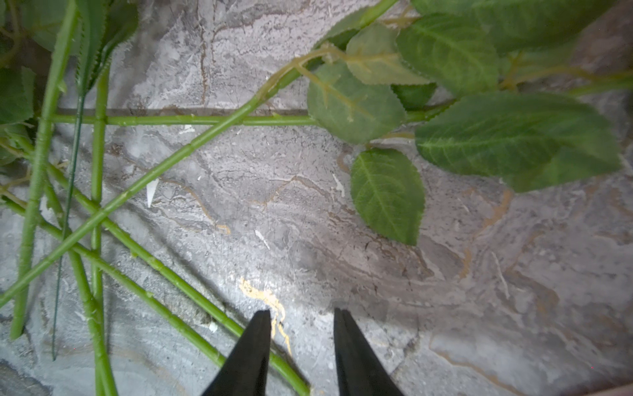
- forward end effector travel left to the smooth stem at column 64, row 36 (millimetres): 66
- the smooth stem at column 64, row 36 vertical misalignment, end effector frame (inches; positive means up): 4.1
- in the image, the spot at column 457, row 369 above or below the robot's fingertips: below
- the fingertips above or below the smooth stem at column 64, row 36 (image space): below
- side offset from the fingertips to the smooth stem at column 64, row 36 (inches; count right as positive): -4.7
